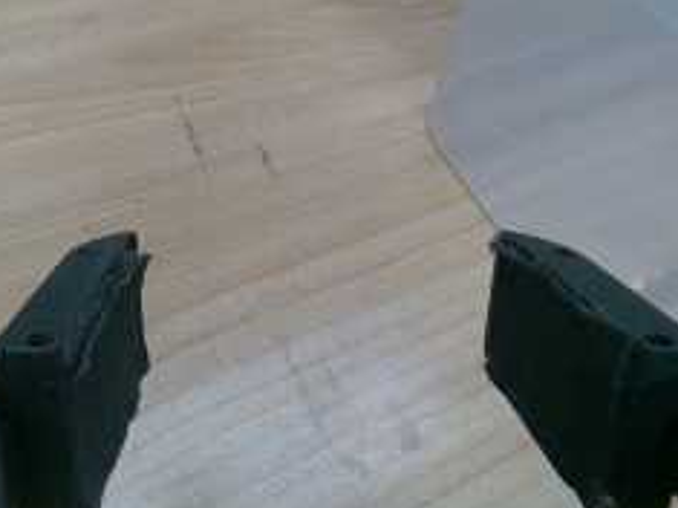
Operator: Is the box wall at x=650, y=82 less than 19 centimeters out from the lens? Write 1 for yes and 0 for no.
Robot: 1
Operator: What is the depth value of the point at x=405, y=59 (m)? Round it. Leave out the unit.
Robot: 0.25
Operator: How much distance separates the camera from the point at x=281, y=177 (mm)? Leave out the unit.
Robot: 208
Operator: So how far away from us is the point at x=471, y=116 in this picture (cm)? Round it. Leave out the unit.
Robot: 20
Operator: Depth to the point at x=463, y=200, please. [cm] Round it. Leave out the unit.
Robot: 21
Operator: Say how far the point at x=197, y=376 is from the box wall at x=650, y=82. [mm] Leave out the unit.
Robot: 129
